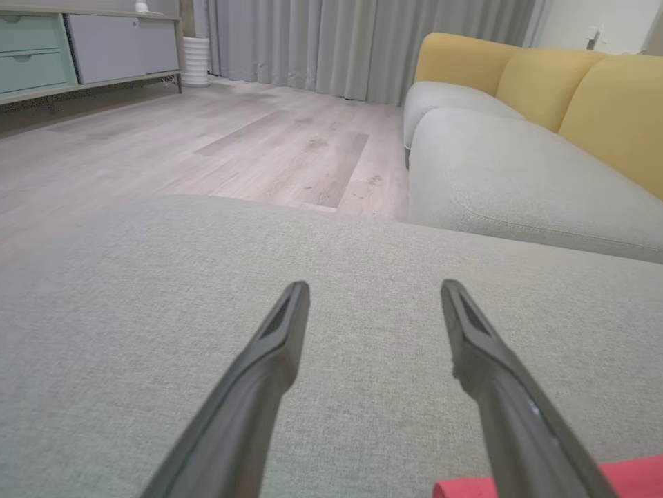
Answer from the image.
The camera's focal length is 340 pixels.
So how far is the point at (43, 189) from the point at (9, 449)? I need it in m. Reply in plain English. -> 1.368 metres
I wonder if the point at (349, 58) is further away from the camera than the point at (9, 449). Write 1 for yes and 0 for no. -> 1
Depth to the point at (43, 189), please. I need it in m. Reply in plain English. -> The camera is 1.229 metres from the point at (43, 189).
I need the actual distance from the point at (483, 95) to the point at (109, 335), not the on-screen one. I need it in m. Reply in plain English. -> approx 2.297 metres
